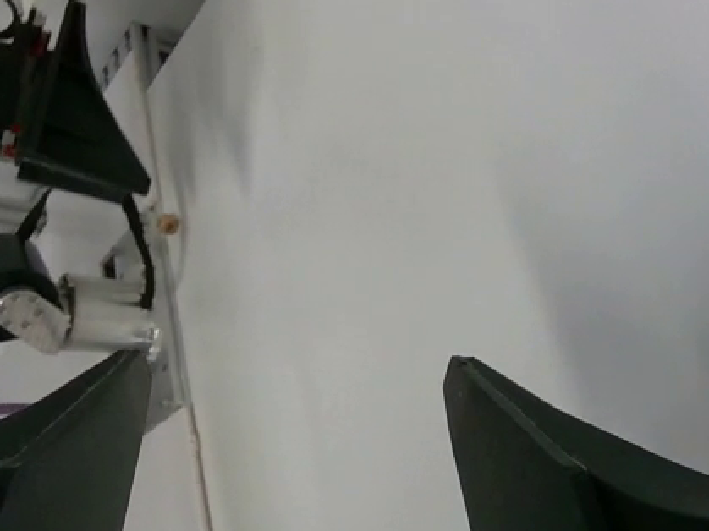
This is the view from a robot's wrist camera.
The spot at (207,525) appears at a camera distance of 48 cm.
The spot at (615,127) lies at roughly 30 cm from the camera.
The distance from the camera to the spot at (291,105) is 48 cm.
